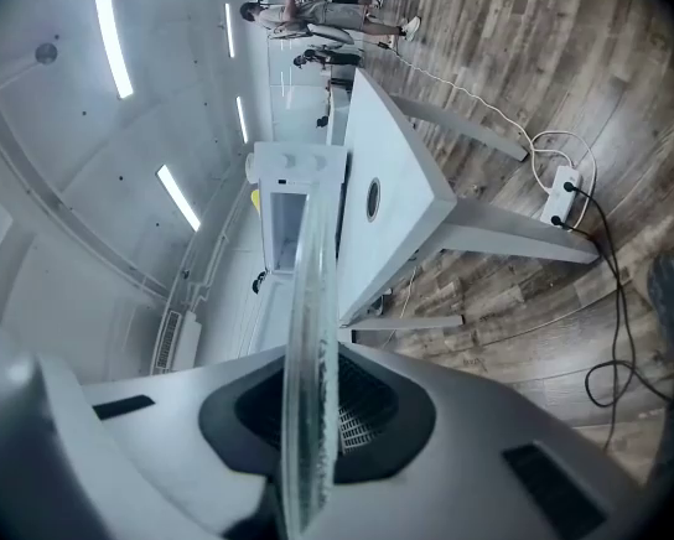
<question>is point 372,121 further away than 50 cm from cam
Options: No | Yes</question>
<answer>No</answer>
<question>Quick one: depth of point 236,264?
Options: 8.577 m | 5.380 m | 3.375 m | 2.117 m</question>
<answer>3.375 m</answer>
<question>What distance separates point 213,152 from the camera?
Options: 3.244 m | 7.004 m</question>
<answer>3.244 m</answer>
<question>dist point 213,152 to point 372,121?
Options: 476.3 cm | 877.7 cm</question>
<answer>476.3 cm</answer>
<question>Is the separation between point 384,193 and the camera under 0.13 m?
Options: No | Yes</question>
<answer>No</answer>
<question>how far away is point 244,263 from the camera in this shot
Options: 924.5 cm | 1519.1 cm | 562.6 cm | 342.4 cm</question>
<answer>342.4 cm</answer>
